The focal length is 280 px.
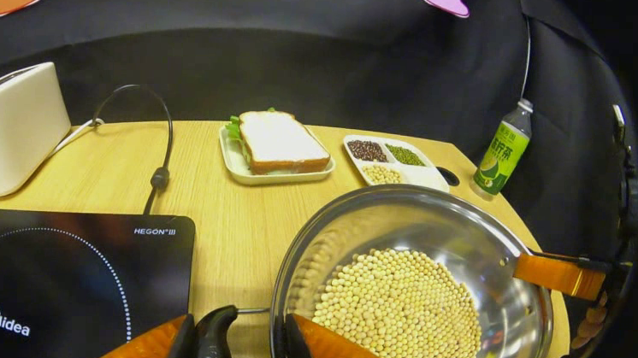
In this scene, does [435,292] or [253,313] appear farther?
[435,292]

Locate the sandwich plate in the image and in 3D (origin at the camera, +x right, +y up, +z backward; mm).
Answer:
(276, 143), at (-51, 50, -336)

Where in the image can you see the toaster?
(2, 127)

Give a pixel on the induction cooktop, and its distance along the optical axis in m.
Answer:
[53, 295], 0.095 m

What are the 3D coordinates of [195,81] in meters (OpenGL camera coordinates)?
(-0.212, 0.210, -0.435)

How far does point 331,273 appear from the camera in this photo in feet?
0.65

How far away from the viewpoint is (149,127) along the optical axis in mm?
382

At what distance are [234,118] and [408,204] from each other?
0.909 feet

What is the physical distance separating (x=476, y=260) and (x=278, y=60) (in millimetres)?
467

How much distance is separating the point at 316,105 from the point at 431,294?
0.45 meters

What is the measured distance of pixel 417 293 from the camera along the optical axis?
206 mm

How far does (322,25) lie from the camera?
17.59 inches

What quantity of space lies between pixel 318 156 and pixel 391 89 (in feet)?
1.16

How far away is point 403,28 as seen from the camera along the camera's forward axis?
486 mm

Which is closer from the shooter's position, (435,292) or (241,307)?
(241,307)

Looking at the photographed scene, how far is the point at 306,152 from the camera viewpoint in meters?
0.34

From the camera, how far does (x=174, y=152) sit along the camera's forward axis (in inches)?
13.09

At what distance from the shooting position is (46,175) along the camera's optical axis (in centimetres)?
22.5

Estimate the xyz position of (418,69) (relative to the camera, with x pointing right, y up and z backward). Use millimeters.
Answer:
(238, 276, -543)

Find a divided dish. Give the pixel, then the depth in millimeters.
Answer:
[390, 160], 392 millimeters

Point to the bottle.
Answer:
(506,149)

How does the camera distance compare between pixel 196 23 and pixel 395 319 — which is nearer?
pixel 395 319
